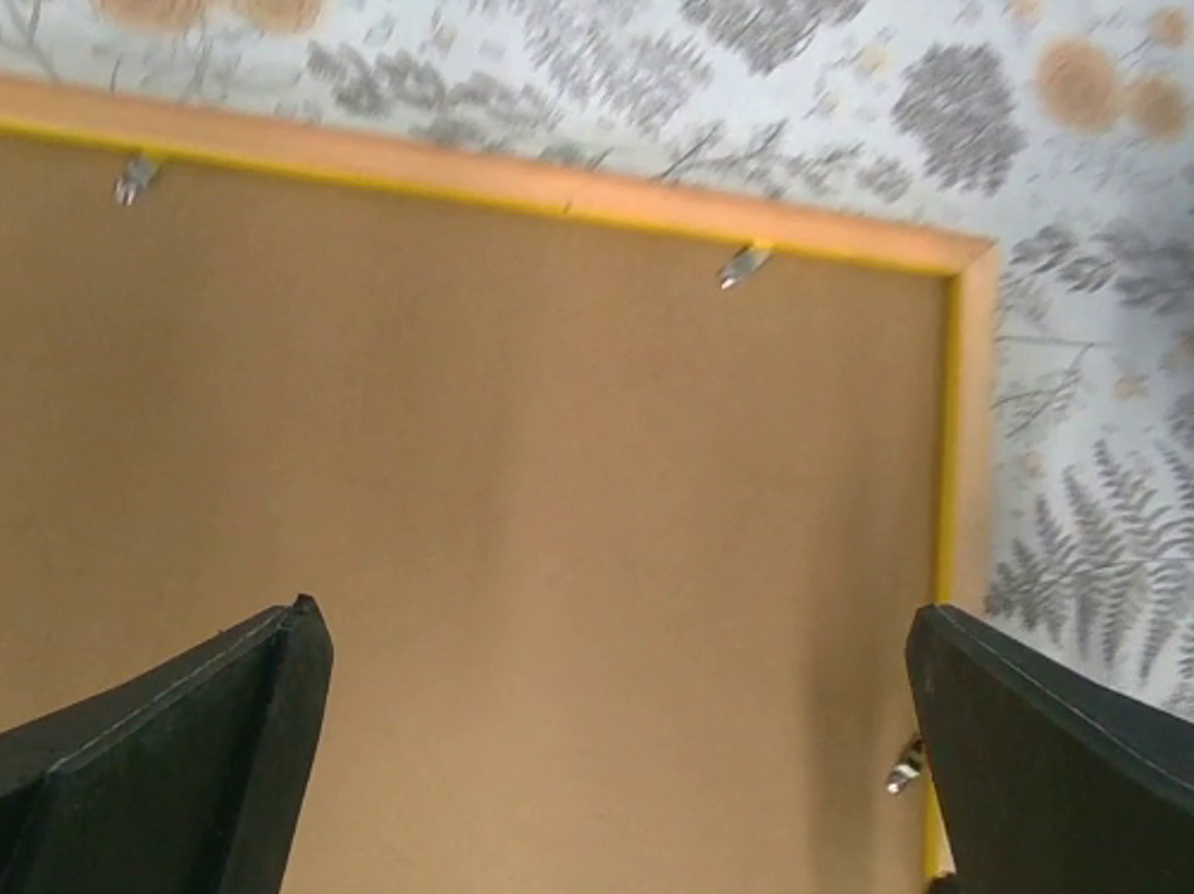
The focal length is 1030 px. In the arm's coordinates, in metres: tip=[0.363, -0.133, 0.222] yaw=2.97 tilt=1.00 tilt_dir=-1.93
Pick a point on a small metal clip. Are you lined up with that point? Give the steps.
Small metal clip: pixel (139, 172)
Where the gripper would land if it went straight down: (454, 599)
Gap right in the picture ≈ -0.104 m
Gap up in the picture ≈ 0.136 m
Picture right, in the arm's axes = (cos(yaw), sin(yaw)) = (cos(2.97), sin(2.97)) = (-0.985, 0.171)
Picture up, in the arm's axes = (-sin(yaw), cos(yaw)) = (-0.171, -0.985)
Move = gap right · picture right + gap up · picture up = -0.104 · (-0.985, 0.171) + 0.136 · (-0.171, -0.985) = (0.079, -0.152) m
Goal = tip + move = (0.363, -0.133) + (0.079, -0.152) = (0.442, -0.285) m
Length of the move = √(0.079² + (-0.152)²) = 0.171 m
Lined up (within 0.02 m)? 0.171 ≥ 0.02, so no
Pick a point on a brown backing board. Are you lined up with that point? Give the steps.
Brown backing board: pixel (237, 394)
Where the gripper would land if it went straight down: (454, 599)
Gap right in the picture ≈ -0.071 m
Gap up in the picture ≈ 0.066 m
Picture right, in the arm's axes = (cos(yaw), sin(yaw)) = (cos(2.97), sin(2.97)) = (-0.985, 0.171)
Picture up, in the arm's axes = (-sin(yaw), cos(yaw)) = (-0.171, -0.985)
Move = gap right · picture right + gap up · picture up = -0.071 · (-0.985, 0.171) + 0.066 · (-0.171, -0.985) = (0.059, -0.077) m
Goal = tip + move = (0.363, -0.133) + (0.059, -0.077) = (0.422, -0.210) m
Length of the move = √(0.059² + (-0.077)²) = 0.097 m
Lined up (within 0.02 m)? 0.097 ≥ 0.02, so no
